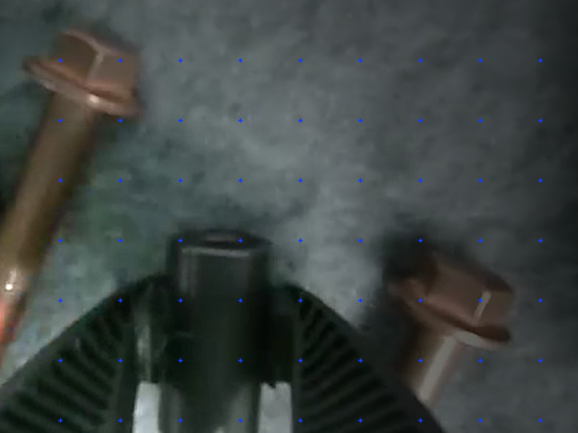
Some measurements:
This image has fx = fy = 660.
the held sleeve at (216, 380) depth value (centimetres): 10.7
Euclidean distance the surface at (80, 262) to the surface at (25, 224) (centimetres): 1.4
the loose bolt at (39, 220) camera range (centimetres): 11.0
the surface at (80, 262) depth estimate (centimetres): 12.0
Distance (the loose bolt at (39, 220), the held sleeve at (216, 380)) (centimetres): 4.0
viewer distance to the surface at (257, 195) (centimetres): 11.7
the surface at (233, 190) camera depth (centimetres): 11.7
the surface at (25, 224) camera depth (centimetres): 11.0
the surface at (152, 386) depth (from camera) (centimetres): 12.4
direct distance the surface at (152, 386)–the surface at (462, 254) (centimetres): 6.1
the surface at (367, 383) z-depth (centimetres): 9.7
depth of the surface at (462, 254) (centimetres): 11.8
